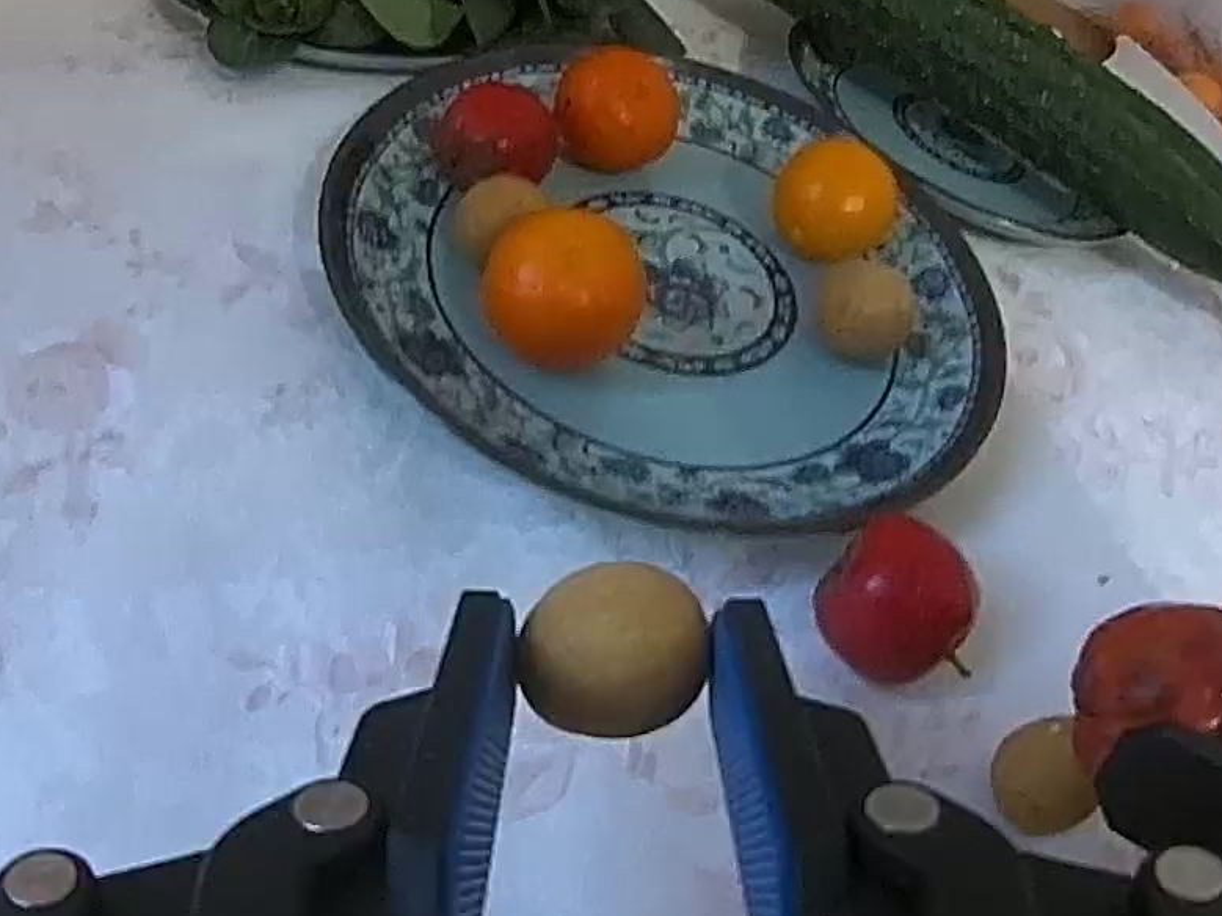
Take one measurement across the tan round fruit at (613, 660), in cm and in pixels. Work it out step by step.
Real size ~ 2.2 cm
Edge pixels: (613, 563), (613, 737)
Apparent size = 737 - 563 = 174 px
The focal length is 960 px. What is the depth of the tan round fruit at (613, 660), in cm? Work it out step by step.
Depth = focal length * real size / apparent size = 960 * 2.2 / 174 = 12.1 cm
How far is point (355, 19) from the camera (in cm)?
26.6
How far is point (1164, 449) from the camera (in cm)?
25.3
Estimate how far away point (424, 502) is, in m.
0.189
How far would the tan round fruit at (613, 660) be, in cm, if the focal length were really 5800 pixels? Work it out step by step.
Depth = focal length * real size / apparent size = 5800 * 2.2 / 174 = 73.3 cm
